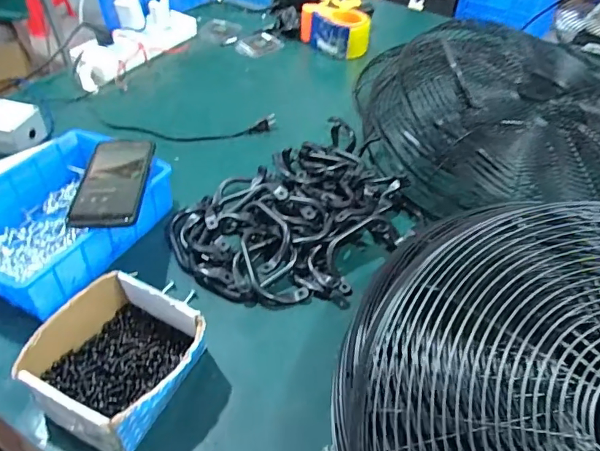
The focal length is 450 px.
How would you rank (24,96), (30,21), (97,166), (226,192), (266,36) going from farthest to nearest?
(30,21), (266,36), (24,96), (226,192), (97,166)

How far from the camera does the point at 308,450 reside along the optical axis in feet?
1.389

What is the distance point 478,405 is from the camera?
38.6 centimetres

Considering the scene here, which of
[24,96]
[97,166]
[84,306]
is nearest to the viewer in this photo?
[84,306]

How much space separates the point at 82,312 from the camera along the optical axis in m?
0.442

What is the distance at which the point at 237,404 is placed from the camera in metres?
0.452

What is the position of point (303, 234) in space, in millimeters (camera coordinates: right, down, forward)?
(5, 11, 581)

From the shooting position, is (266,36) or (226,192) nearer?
(226,192)

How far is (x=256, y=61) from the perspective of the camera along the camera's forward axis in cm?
96.1

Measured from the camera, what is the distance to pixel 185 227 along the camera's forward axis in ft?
1.982

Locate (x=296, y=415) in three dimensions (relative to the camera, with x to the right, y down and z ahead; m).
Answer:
(-0.003, 0.187, 0.447)

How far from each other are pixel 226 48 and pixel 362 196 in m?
0.536

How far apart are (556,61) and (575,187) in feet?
0.854

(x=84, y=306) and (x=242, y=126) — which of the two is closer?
(x=84, y=306)

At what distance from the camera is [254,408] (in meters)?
0.450

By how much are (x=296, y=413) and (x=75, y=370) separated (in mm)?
214

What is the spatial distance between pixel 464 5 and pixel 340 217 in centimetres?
247.9

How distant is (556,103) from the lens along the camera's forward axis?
0.730 metres

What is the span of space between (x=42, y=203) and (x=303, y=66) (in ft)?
1.943

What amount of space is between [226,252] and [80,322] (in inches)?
7.37

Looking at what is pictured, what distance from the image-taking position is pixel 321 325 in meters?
0.526

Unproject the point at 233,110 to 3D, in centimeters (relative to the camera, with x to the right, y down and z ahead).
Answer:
(-12.4, -21.4, 84.3)

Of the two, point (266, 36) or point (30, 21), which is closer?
point (266, 36)
